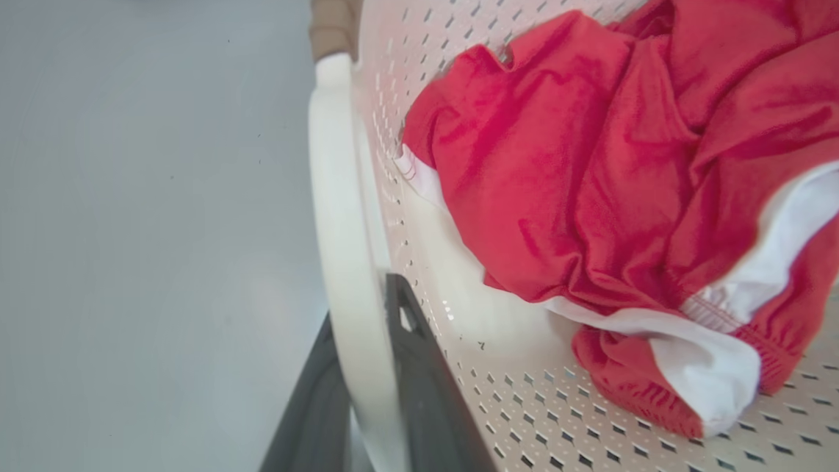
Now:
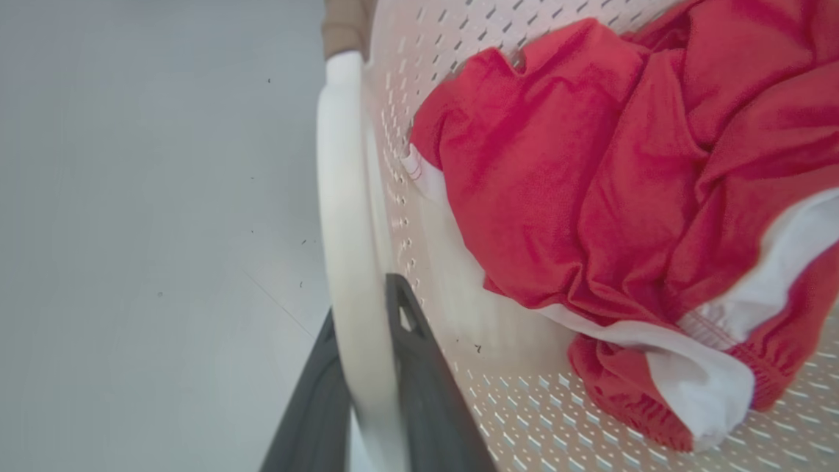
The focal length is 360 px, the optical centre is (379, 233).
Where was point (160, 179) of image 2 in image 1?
[186, 107]
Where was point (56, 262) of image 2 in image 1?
[125, 162]
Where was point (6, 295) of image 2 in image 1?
[92, 186]
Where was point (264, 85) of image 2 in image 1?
[241, 52]
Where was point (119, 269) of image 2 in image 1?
[164, 161]
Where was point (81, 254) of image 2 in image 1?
[141, 156]
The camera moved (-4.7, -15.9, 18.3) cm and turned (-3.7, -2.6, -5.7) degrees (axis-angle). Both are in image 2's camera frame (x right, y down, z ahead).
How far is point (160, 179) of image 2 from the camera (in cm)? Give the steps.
Same point in image 1: (186, 107)
Lens distortion: small
Without the rotation = (186, 107) rotated by (3.7, 2.6, 5.7) degrees = (216, 65)
Disparity in y = 65 - 179 = -114 px
Pixels from centre = 65 - 233 = -168 px
Depth = (focal length * move down - pixels from centre * move ahead) / disparity = (360 * (-15.9) - (-168) * 18.3) / (-114) = (-5724 - (-3074.4)) / (-114) = -2649.6 / (-114) = 23.2 cm
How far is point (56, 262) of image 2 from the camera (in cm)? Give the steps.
Same point in image 1: (125, 162)
Lens distortion: too large to triangulate
Depth by eye ~ 24.0 cm
